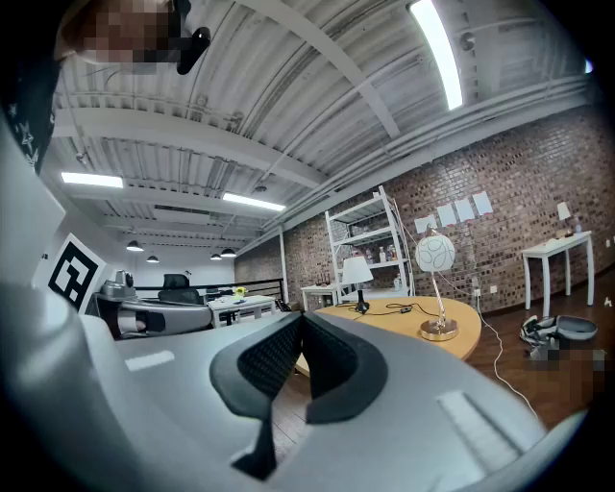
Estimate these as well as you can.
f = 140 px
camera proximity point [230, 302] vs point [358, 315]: Point [358, 315]
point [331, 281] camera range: 2.8 metres
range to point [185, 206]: 2.3 metres
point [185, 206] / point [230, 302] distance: 2.1 metres
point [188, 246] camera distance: 4.0 metres
